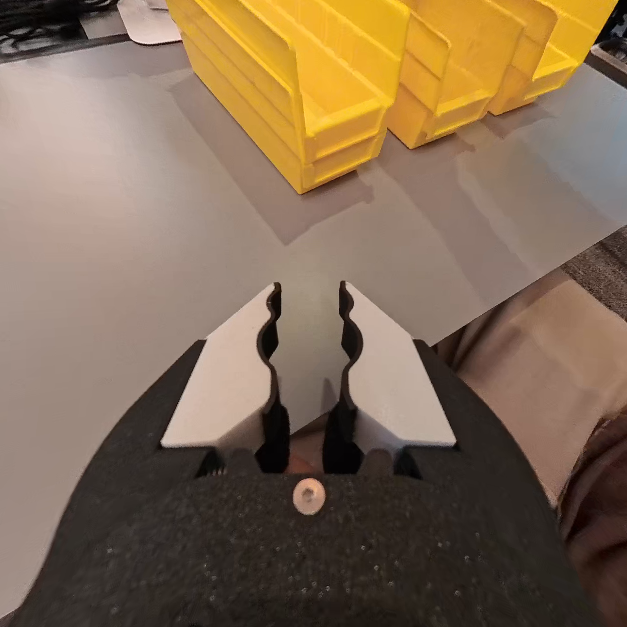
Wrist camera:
How big is the depth gap between the point at (230,19) and the point at (434,423)? Round it. That's about 15 cm.
I need to know which is nearer the camera, the point at (439,594) or the point at (223,222). Looks like the point at (439,594).
In this picture, how far from the camera is the point at (488,176)? Round it. Depth: 32 cm.
How far do you reckon the point at (488,176) is from the point at (313,254)? Round it. roughly 24 cm
Distance between the point at (232,58) and the point at (223,222) please
Round it. About 15 cm apart.
Find the distance between the point at (232,58) and the camera. Round it. About 24 cm.
What's the distance to the point at (313,254) from the camera position? Round it. 26 cm.
How far apart are the point at (439,594) and the point at (434,423) in real space, point to point? Round it. Estimated: 3 cm.
